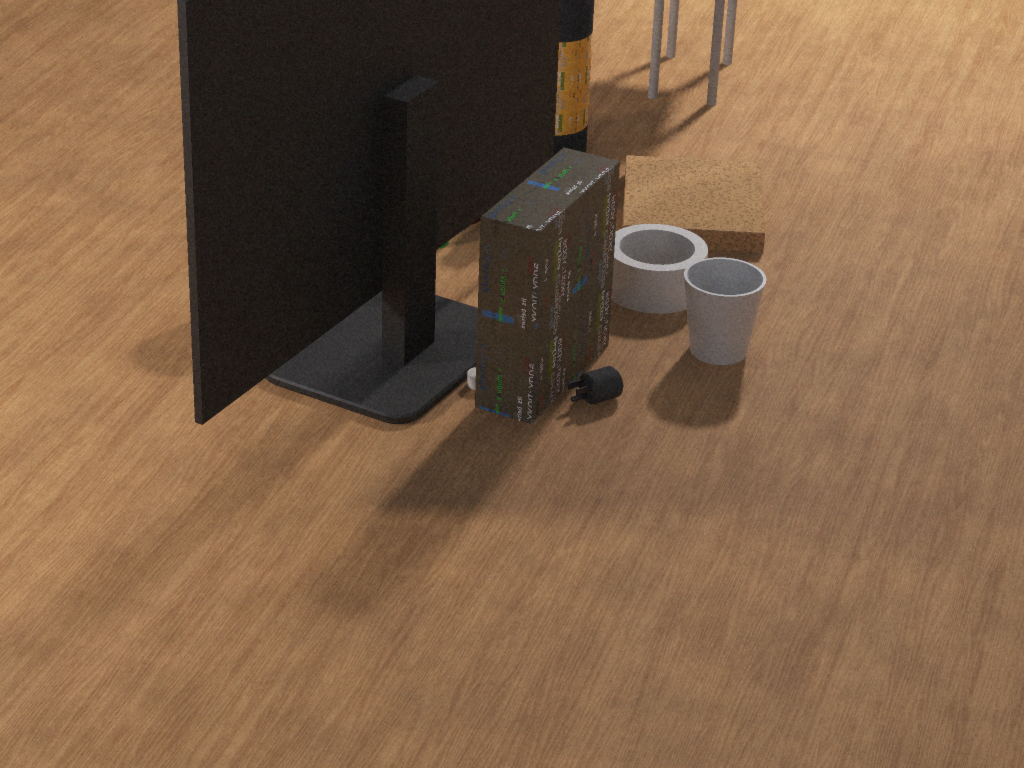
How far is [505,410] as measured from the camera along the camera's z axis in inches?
84.43

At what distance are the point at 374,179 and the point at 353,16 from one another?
6.74 inches

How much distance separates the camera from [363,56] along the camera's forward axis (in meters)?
2.026

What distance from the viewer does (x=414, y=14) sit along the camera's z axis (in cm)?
208.3

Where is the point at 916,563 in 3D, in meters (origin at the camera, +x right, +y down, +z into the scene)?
(0.340, 0.151, 1.969)

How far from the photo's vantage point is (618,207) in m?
2.524

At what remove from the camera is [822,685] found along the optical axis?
1822 millimetres

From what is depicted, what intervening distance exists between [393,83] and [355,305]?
0.207 m

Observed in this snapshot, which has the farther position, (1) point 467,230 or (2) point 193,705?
(1) point 467,230

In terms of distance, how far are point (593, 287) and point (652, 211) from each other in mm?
300

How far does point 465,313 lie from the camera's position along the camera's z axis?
229.2 cm

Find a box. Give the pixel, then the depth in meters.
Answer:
[545,283], 2.080 meters

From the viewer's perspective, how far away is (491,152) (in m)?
2.294

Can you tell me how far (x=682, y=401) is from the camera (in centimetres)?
218.2

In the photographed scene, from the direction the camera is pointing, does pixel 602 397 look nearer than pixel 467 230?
Yes

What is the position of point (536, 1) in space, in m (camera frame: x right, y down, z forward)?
(0.024, -0.374, 2.287)

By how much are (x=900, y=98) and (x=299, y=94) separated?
1069 millimetres

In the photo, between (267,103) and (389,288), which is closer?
(267,103)
